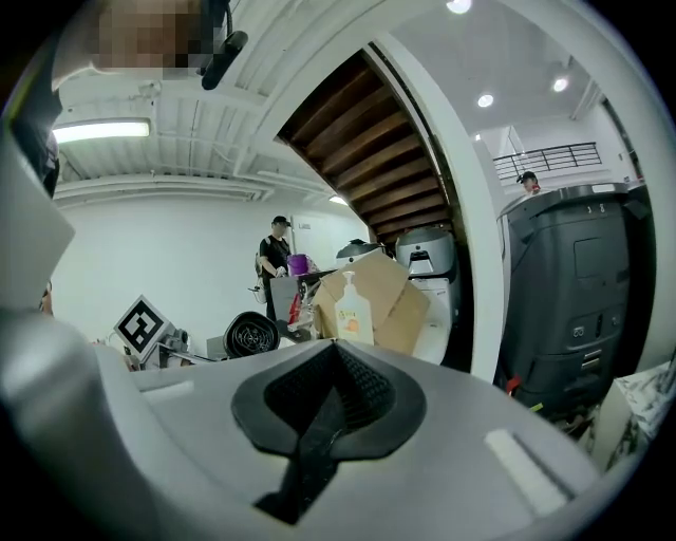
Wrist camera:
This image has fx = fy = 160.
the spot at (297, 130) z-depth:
1.46 m
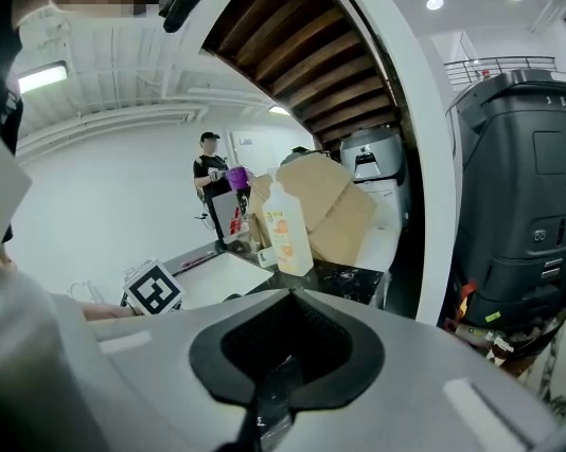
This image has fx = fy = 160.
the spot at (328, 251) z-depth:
0.50 m
